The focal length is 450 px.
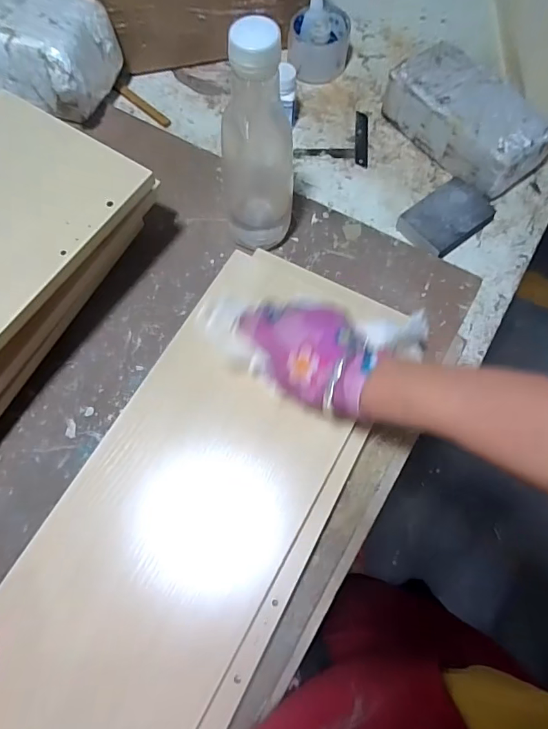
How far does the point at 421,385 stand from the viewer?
1.035 feet

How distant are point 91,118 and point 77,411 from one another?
0.42 meters

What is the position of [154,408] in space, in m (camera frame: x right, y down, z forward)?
(-0.114, 0.042, 0.420)

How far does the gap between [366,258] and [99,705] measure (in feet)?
1.68

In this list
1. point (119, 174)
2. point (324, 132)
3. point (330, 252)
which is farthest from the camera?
point (324, 132)

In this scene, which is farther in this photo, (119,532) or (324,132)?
(324,132)

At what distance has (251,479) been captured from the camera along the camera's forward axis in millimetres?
411

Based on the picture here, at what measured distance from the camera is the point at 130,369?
48.7 centimetres

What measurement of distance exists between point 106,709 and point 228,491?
195 millimetres

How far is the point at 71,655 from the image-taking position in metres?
0.35

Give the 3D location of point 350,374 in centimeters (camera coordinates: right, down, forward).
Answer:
(5.9, 0.8, 34.3)

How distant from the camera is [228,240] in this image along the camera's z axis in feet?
1.80

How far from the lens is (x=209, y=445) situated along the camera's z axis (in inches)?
16.44

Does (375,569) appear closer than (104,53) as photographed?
No

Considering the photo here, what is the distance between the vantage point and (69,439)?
458 millimetres

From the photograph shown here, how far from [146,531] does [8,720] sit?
17.1 cm

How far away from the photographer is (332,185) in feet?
1.98

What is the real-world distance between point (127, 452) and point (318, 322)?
0.21 m

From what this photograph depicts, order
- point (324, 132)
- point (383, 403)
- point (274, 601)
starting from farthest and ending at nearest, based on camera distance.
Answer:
1. point (324, 132)
2. point (274, 601)
3. point (383, 403)

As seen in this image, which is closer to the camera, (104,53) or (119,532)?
(119,532)

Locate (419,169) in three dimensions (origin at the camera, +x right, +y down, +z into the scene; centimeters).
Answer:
(19.5, -26.2, 61.3)

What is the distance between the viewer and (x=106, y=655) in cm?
35.6

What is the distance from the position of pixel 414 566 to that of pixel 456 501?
0.733 feet
